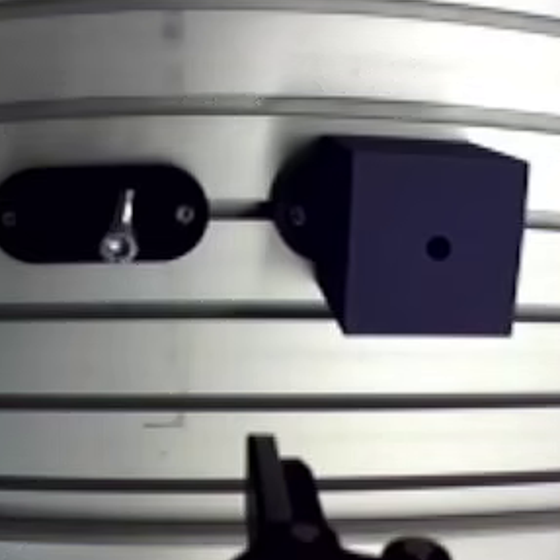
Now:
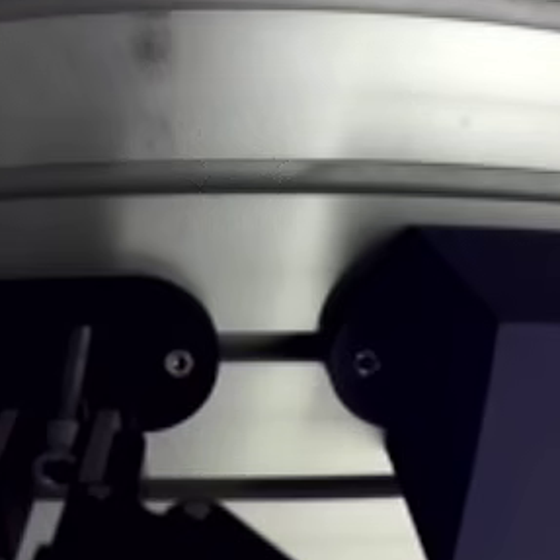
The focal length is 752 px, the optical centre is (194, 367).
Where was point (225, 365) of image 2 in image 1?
[212, 222]
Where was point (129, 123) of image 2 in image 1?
[157, 73]
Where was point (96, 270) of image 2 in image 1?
[135, 161]
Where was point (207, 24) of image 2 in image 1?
[205, 18]
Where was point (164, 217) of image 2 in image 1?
[173, 129]
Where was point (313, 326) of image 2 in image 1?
[266, 196]
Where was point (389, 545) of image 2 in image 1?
[325, 359]
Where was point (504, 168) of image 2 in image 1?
[382, 100]
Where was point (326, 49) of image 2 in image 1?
[271, 32]
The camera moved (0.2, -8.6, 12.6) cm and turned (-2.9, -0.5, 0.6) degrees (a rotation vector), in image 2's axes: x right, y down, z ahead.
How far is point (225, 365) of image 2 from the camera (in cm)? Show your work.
Match in image 1: (212, 222)
Lens distortion: small
Without the rotation = (212, 222) rotated by (2.9, 0.5, -0.6) degrees = (217, 182)
Parallax in y = 182 − 365 = -183 px
Pixels from centre = 182 − 367 = -185 px
Depth = (focal length × move down − pixels from centre × move ahead) / parallax = (752 × (-8.6) − (-185) × 12.6) / (-183) = (-6467.2 − (-2331)) / (-183) = -4136.2 / (-183) = 22.6 cm
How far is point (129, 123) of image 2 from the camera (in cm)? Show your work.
Match in image 1: (157, 73)
Lens distortion: too large to triangulate
Depth by eye ≈ 19.0 cm
